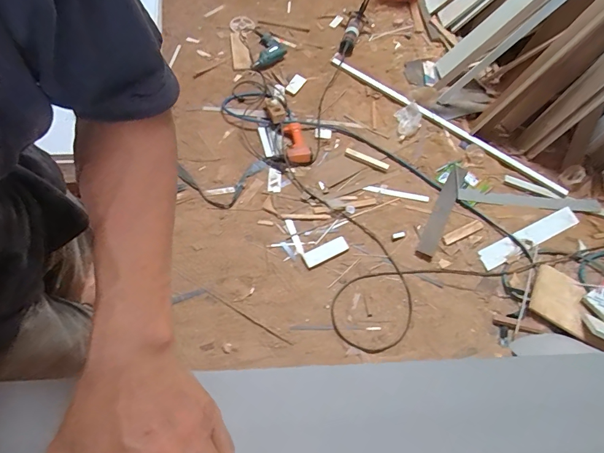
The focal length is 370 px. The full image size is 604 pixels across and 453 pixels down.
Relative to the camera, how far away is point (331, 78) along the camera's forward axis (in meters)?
1.815

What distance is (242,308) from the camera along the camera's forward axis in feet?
4.009

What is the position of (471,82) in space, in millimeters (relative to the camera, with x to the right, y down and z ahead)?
(813, -690, 1755)

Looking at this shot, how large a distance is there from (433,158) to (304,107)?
614mm

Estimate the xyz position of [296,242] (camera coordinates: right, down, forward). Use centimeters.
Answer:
(-2.2, 6.0, 136.0)

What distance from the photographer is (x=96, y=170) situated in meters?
0.291

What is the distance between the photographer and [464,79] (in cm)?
176.3

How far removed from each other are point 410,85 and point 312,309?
1160 millimetres

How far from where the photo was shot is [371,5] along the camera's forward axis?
80.02 inches

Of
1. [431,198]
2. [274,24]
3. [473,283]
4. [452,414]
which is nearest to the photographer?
[452,414]

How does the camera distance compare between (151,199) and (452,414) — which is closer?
(151,199)

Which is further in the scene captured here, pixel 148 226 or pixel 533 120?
pixel 533 120

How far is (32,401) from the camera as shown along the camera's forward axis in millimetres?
343

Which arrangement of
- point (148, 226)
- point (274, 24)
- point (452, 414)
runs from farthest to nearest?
point (274, 24) → point (452, 414) → point (148, 226)

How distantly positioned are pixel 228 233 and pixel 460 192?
96.6 cm

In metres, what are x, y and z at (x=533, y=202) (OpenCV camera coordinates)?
(0.972, -0.102, 1.540)

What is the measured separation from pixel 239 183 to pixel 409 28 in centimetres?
132.3

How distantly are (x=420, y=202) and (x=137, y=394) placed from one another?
1392 mm

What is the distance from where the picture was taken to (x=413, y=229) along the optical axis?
142.7 centimetres

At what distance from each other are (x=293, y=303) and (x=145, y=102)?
1.027m

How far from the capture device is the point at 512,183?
60.94 inches

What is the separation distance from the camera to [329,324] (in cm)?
123.4
